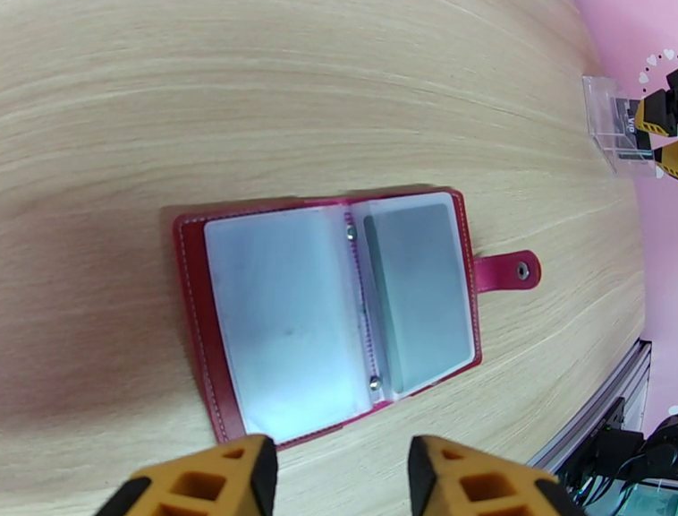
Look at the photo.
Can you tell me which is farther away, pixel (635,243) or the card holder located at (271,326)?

Pixel (635,243).

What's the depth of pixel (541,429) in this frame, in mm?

260 mm.

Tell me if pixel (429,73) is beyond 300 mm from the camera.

No.

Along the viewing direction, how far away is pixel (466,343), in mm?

198 mm.

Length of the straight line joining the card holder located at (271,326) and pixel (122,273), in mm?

63 mm.

